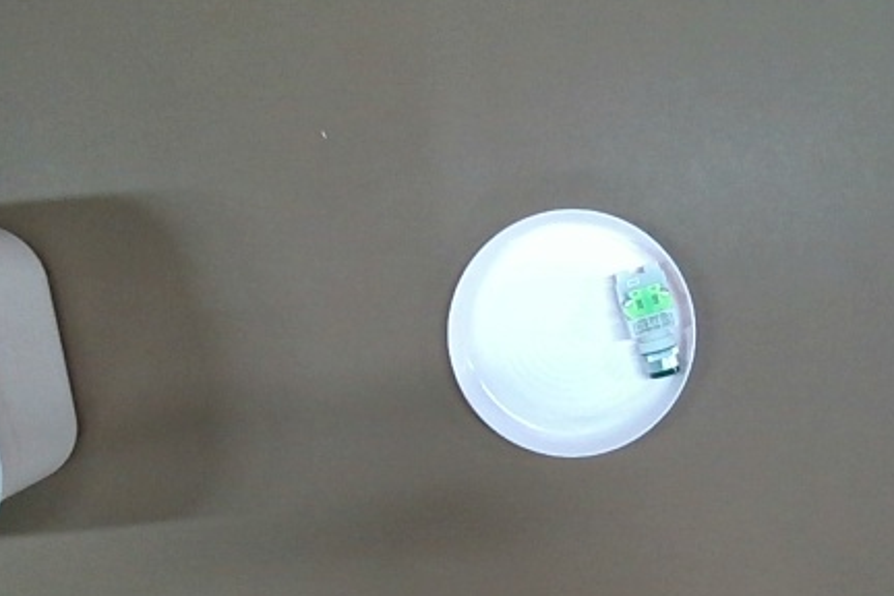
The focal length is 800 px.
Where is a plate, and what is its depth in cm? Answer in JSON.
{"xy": [549, 361], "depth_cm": 61.0}
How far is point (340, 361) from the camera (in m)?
0.619
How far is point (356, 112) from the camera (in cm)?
58.5
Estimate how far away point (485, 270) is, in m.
0.595
